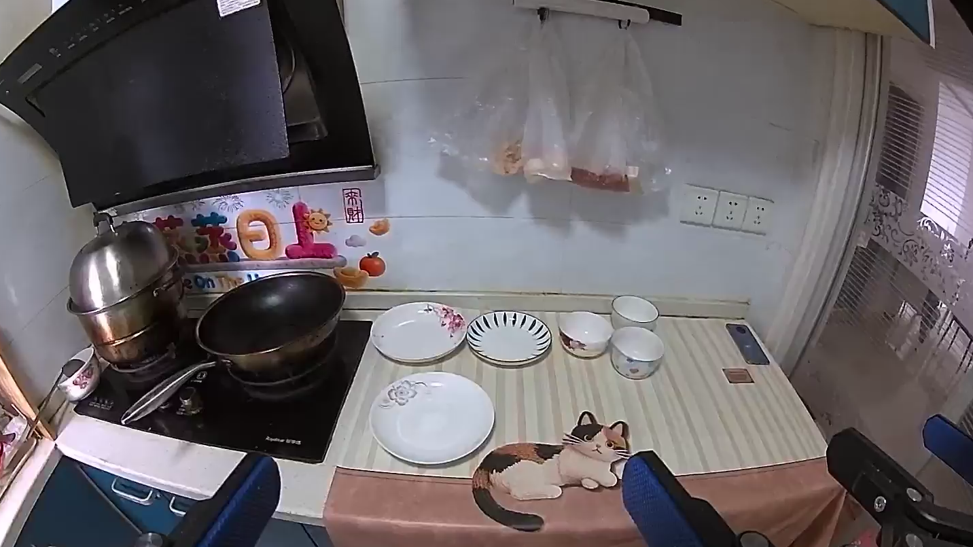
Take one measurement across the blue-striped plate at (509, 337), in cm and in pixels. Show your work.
Actual size ≈ 19.4 cm
Opposite edges: (467, 339), (552, 339)
Apparent size = 552 - 467 = 85 px
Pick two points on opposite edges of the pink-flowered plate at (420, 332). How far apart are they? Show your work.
Actual size ≈ 21.9 cm
Opposite edges: (372, 333), (465, 333)
Apparent size = 465 - 372 = 93 px
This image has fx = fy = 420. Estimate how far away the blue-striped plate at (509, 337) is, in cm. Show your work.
Depth = focal length × actual size / apparent size = 420 × 19.4 / 85 = 95.9 cm
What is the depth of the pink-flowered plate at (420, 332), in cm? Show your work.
Depth = focal length × actual size / apparent size = 420 × 21.9 / 93 = 98.9 cm
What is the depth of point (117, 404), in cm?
75.0
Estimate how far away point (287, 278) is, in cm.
90.9
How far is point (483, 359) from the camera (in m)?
0.893
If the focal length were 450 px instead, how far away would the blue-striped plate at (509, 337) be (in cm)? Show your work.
Depth = focal length × actual size / apparent size = 450 × 19.4 / 85 = 102.7 cm
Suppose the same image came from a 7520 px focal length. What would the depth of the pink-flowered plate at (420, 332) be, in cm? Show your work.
Depth = focal length × actual size / apparent size = 7520 × 21.9 / 93 = 1770.8 cm
